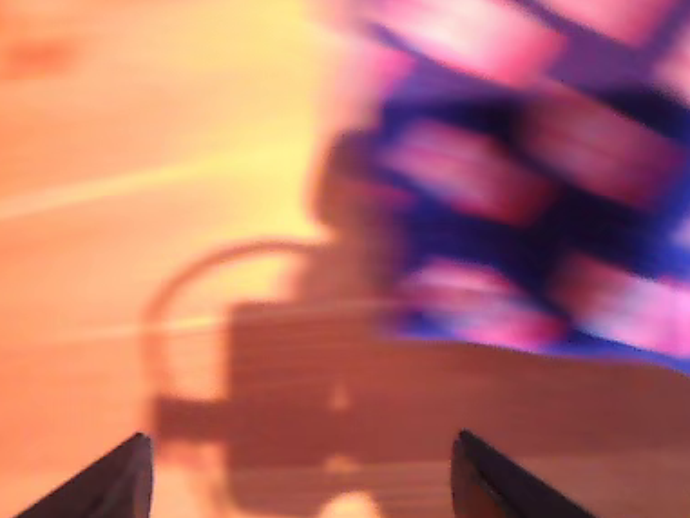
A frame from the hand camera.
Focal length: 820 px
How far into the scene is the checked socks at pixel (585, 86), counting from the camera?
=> 21.4 centimetres.
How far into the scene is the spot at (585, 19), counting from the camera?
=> 21.3 centimetres.
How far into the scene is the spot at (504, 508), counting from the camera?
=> 10.7 centimetres.
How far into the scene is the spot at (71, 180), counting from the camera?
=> 26.3 centimetres.
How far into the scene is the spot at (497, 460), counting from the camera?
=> 11.9 centimetres.
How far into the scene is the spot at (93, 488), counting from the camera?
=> 10.6 centimetres.
